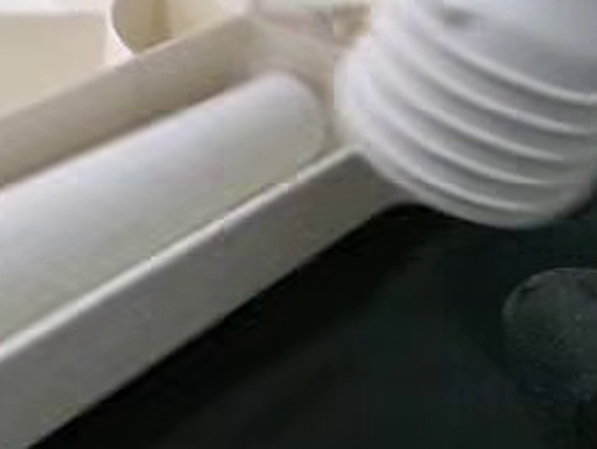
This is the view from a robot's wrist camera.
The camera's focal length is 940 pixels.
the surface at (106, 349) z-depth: 0.185 meters
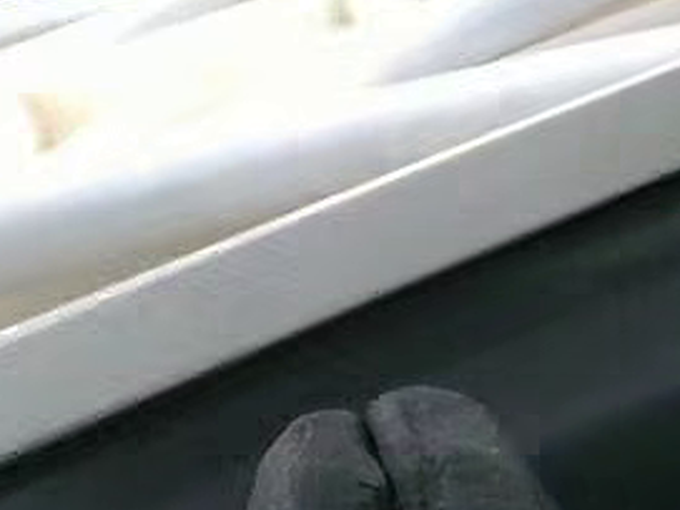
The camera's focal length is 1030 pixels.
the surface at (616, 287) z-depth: 0.240 meters
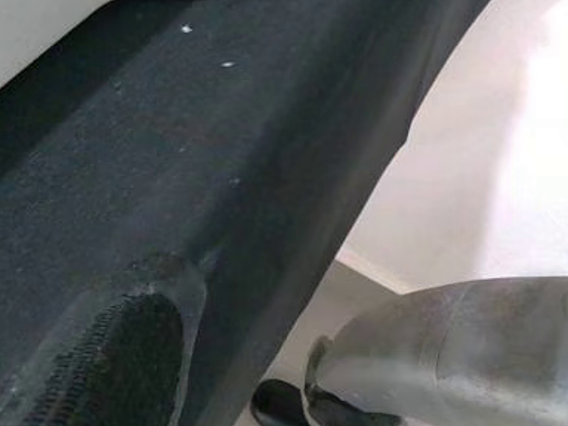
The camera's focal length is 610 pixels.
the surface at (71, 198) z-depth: 0.145 meters
